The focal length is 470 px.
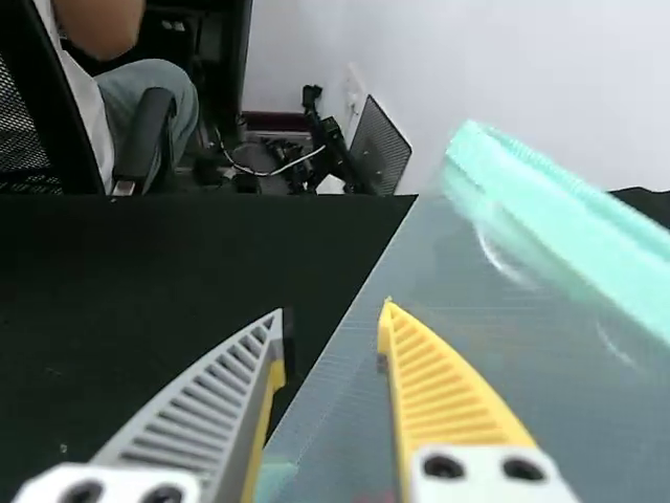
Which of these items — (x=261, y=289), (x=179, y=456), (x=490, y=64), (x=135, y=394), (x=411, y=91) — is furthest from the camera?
(x=411, y=91)

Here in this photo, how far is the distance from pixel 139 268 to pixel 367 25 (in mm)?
1058

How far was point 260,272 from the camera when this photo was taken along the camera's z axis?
0.337 metres

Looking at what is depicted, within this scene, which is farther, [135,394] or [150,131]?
[150,131]

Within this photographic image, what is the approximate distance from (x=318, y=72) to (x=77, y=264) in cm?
113.8

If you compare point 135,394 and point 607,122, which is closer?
point 135,394

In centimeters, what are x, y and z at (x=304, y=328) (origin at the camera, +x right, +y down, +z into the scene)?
(-1.3, 5.5, 31.3)

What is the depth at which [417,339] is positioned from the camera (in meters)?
0.121

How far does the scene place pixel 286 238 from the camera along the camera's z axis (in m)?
0.366

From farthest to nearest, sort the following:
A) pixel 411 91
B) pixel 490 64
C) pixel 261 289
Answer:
pixel 411 91 → pixel 490 64 → pixel 261 289

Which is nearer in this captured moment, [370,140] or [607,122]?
[607,122]

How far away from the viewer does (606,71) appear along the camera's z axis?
666 mm

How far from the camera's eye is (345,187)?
1.214 metres

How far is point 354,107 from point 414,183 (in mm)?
344

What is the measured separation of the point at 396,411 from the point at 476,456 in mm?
24

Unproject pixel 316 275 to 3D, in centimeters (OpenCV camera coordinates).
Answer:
(-0.5, 2.2, 34.8)

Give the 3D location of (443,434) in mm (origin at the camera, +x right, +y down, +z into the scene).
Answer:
(22, 34, 87)

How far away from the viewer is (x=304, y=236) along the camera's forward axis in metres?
0.372

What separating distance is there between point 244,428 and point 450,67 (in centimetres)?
97.4

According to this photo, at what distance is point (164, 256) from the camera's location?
1.079 ft

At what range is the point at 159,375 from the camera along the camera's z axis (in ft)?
0.886

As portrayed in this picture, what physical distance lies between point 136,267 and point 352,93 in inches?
43.05

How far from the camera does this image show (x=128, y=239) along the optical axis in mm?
332
